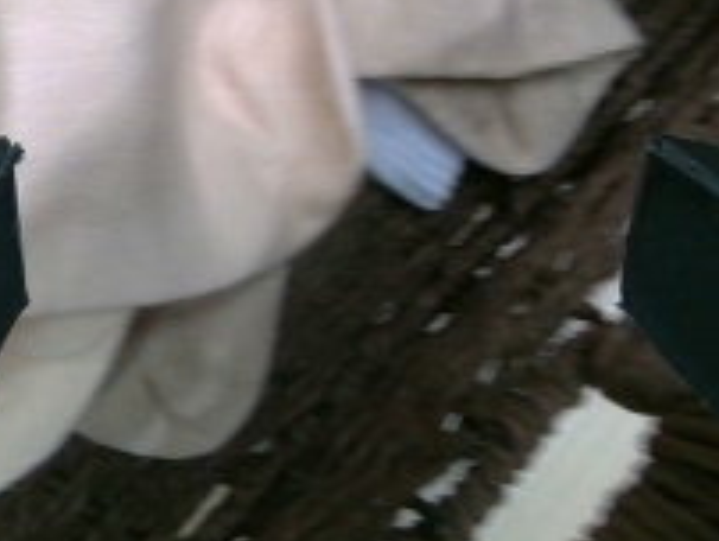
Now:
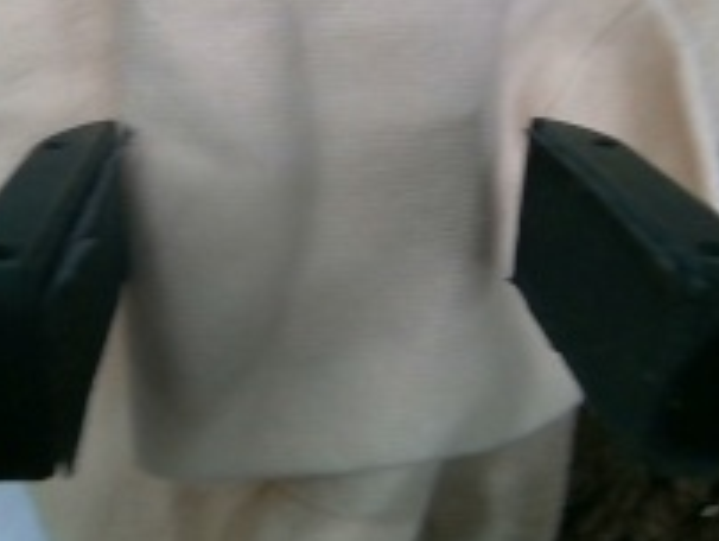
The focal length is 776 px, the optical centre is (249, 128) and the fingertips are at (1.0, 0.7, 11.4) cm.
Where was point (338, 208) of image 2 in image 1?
[26, 116]
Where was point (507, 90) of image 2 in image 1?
[198, 36]
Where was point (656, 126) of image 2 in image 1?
[313, 64]
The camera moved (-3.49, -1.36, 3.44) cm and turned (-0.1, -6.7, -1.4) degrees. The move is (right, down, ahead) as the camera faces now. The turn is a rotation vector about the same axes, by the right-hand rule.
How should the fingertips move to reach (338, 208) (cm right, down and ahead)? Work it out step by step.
Same point in image 1: (26, 116)
Lens distortion: small
Without the rotation = (26, 116) rotated by (0.1, 6.7, 1.4) degrees = (122, 111)
Shift in x = 122 - 338 = -216 px
Pixels from centre = 122 - 249 = -127 px
Depth = (focal length * move right - pixels from centre * move ahead) / shift = (776 * (-3.49) - (-127) * 3.44) / (-216) = (-2708.24 - (-436.88)) / (-216) = -2271.36 / (-216) = 10.5 cm
Right of the camera = (x - centre x) * depth / focal length = (338 - 249) * 10.5 / 776 = 1.2 cm
Down from the camera = (y - centre y) * depth / focal length = (208 - 128) * 10.5 / 776 = 1.1 cm
Offset = (right, down, depth) - fingertips = (1.2, 1.1, 10.5) - (1.0, 0.7, 11.4) = (0.2, 0.4, -0.9) cm
Is that point where the fingertips would close? yes
